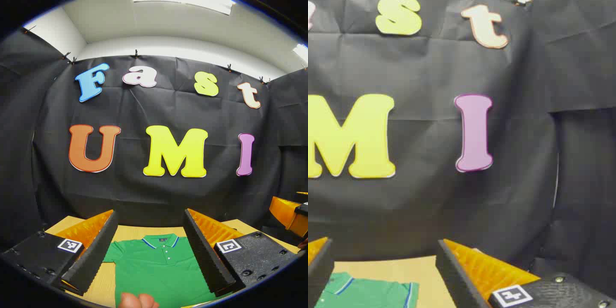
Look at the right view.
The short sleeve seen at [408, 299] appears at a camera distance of 48 centimetres.
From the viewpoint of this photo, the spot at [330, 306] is 37 centimetres away.
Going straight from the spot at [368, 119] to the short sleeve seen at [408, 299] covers 66 centimetres.
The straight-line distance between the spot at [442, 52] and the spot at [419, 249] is 91 centimetres.
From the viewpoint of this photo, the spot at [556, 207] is 104 centimetres away.
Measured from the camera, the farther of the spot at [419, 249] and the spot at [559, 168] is the spot at [559, 168].
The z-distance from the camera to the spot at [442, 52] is 88 centimetres.
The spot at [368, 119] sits 71 centimetres from the camera.
